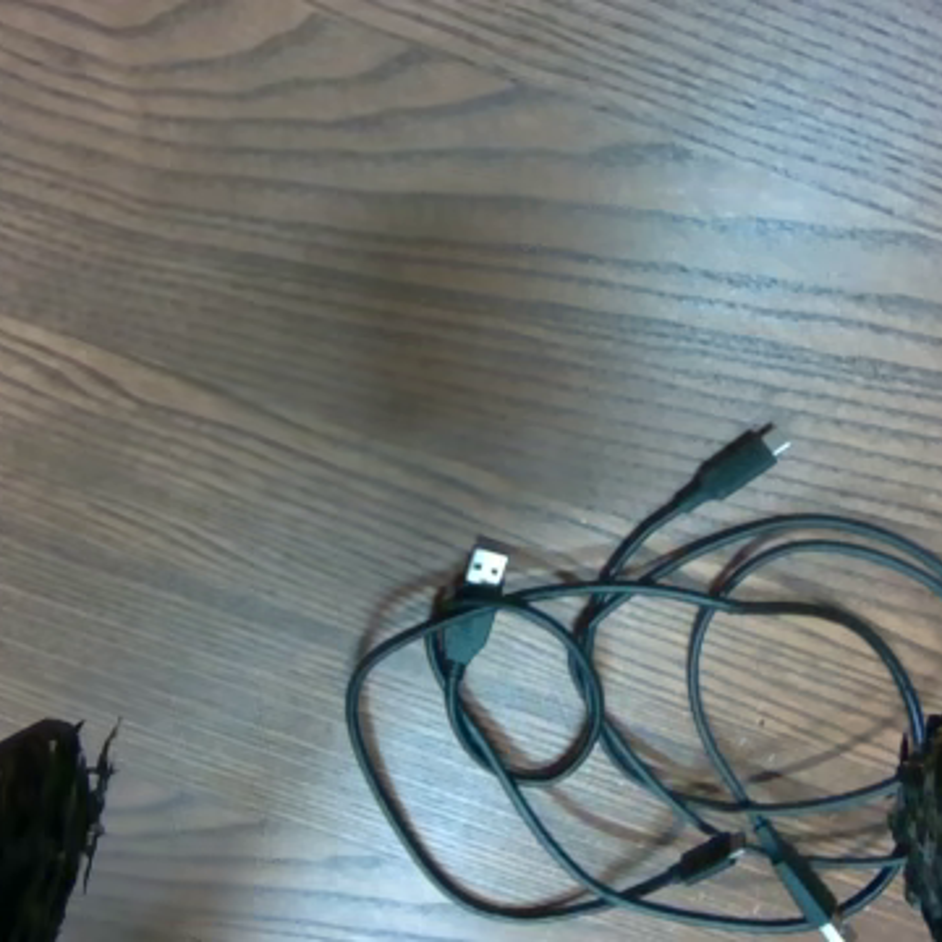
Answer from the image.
What is the remaining forward travel for the fingers to reach the small plug at (x=480, y=587) in mm? Leave out the unit.
178
How far do I shift left or right to line up with the small plug at (x=480, y=587) in mm?
left: 9
